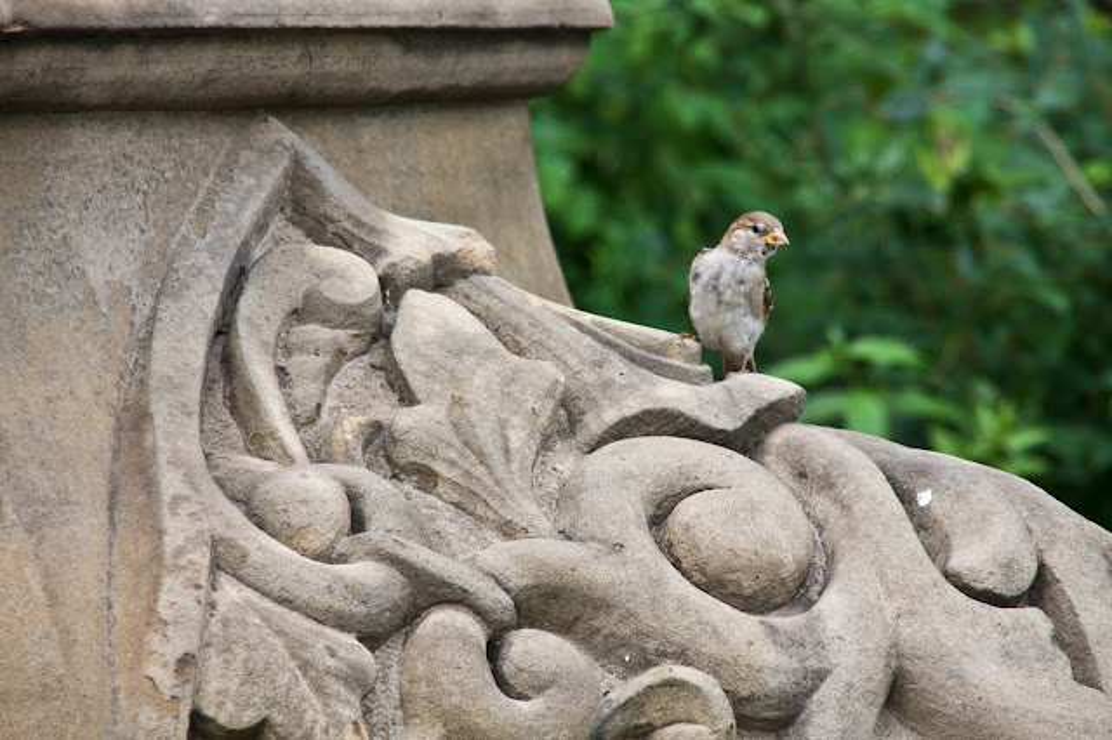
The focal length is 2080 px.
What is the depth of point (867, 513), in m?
1.071
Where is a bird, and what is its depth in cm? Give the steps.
Pixel: (735, 289)
Edges: (727, 376), (751, 212)
Size in pixels = sqrt((751 - 727)^2 + (376 - 212)^2) = 166 px
True size ≈ 11.7 cm
Distance from the camera = focal length * true size / size in pixels = 2080 * 11.7 / 166 = 146.6 cm
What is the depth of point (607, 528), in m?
1.028
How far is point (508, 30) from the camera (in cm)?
120.2
